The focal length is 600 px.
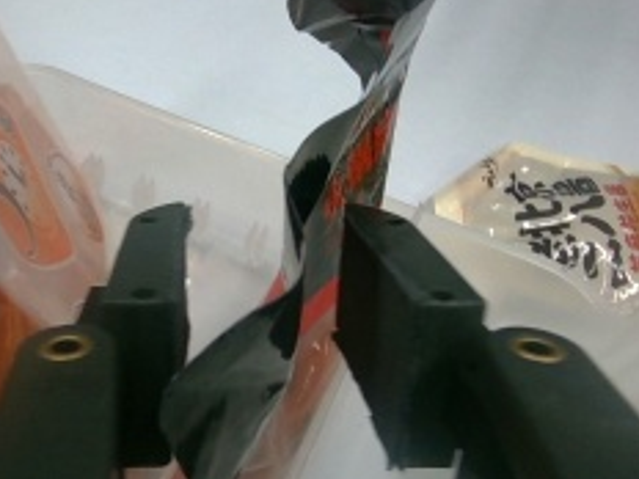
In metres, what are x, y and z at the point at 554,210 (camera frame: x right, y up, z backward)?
(0.093, 0.011, -0.259)

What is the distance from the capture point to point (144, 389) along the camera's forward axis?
0.078 metres

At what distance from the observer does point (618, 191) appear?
0.269 metres

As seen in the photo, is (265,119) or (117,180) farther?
(265,119)

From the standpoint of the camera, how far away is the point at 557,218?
0.256 m

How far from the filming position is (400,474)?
193 mm

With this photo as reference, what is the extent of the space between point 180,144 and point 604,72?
250 mm

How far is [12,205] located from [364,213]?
8.3cm

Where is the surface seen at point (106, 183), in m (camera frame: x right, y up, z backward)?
(-0.088, 0.023, -0.237)

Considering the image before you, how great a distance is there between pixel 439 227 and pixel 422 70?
6.54 inches

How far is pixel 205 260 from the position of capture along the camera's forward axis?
0.232 m

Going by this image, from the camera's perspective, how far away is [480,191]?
266 millimetres

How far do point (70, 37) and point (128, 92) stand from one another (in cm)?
5.9

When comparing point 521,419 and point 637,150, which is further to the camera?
point 637,150

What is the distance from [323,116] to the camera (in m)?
0.298

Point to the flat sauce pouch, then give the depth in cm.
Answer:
(634, 224), 25.6 cm

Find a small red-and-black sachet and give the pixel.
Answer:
[304, 356]

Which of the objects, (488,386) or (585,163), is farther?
(585,163)

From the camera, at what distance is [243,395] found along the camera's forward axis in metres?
0.086
